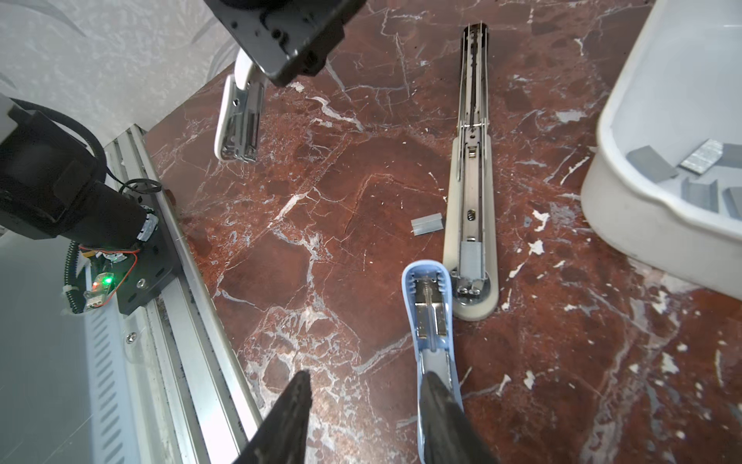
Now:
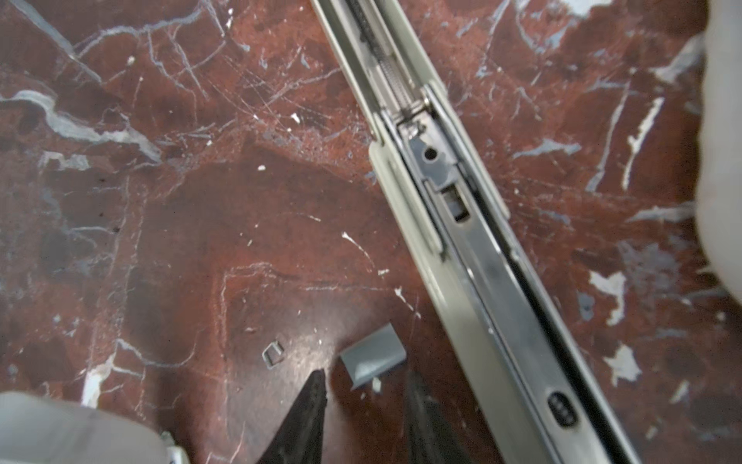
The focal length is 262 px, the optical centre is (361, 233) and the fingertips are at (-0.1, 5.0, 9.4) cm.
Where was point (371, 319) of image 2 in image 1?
[428, 204]
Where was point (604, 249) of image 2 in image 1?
[543, 203]
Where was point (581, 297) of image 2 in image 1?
[526, 218]
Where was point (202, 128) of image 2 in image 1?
[385, 124]
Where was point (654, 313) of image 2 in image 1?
[557, 231]
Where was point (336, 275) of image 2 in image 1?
[419, 186]
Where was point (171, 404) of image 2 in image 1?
[324, 214]
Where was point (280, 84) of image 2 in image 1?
[425, 117]
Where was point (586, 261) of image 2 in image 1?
[533, 205]
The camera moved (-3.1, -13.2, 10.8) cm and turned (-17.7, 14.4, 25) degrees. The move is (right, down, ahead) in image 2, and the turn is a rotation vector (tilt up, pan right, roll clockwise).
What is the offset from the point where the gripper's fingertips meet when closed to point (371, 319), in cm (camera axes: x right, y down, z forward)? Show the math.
Same point in image 1: (428, 204)
Lens distortion: small
Without the rotation = (428, 204) rotated by (17.7, -14.4, -25) degrees = (327, 107)
Shift in y = 107 - 319 = -212 px
Pixels from centre = 107 - 233 = -126 px
Depth = (focal length * move down - pixels from centre * move ahead) / shift = (262 * (-13.2) - (-126) * 10.8) / (-212) = (-3458.4 - (-1360.8)) / (-212) = -2097.6 / (-212) = 9.9 cm
Right of the camera ≈ 0.4 cm
Down from the camera ≈ 3.0 cm
From the fingertips = (right, down, depth) - fingertips = (0.4, 3.0, 9.9) - (-0.1, 5.0, 9.4) = (0.5, -2.0, 0.5) cm
Between the fingers? maybe
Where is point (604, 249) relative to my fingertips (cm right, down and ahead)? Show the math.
Same point in image 1: (543, 203)
Lens distortion: small
Without the rotation = (543, 203) rotated by (17.7, -14.4, -25) degrees = (430, 64)
Shift in y = 64 - 249 = -185 px
Pixels from centre = 64 - 233 = -169 px
Depth = (focal length * move down - pixels from centre * move ahead) / shift = (262 * (-13.2) - (-169) * 10.8) / (-185) = (-3458.4 - (-1825.2)) / (-185) = -1633.2 / (-185) = 8.8 cm
Right of the camera = (x - centre x) * depth / focal length = (604 - 361) * 8.8 / 262 = 8.2 cm
Down from the camera = (y - centre y) * depth / focal length = (249 - 233) * 8.8 / 262 = 0.5 cm
From the fingertips = (right, down, depth) - fingertips = (8.2, 0.5, 8.8) - (-0.1, 5.0, 9.4) = (8.3, -4.5, -0.6) cm
Between the fingers? no
